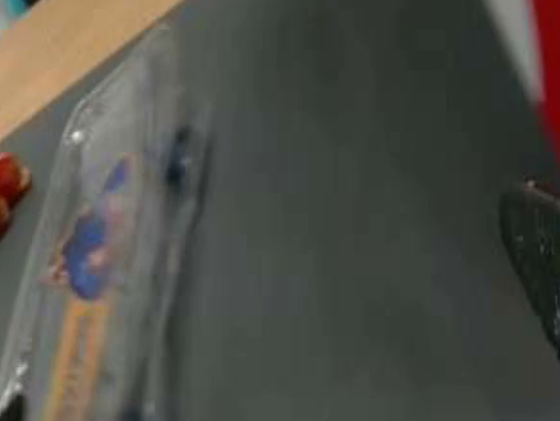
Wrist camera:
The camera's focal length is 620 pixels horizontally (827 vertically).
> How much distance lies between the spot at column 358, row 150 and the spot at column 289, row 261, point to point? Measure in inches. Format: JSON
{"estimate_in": 2.1}
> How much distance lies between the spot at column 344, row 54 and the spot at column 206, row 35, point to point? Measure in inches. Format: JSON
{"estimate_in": 5.2}
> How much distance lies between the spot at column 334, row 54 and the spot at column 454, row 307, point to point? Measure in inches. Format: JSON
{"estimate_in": 5.9}
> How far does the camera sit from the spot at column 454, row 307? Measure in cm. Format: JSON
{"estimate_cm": 24.0}
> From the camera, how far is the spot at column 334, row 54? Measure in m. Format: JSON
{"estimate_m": 0.354}
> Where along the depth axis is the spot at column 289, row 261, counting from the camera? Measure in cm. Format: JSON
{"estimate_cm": 29.0}
